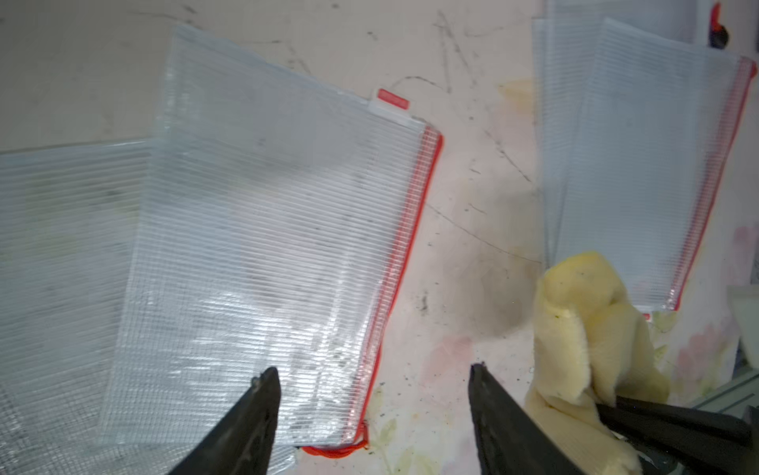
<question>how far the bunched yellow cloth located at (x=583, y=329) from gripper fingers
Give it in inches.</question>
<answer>~5.0 inches</answer>
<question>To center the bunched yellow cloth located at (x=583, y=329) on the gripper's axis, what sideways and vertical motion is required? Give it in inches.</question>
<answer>4.6 inches to the right, then 0.9 inches down</answer>
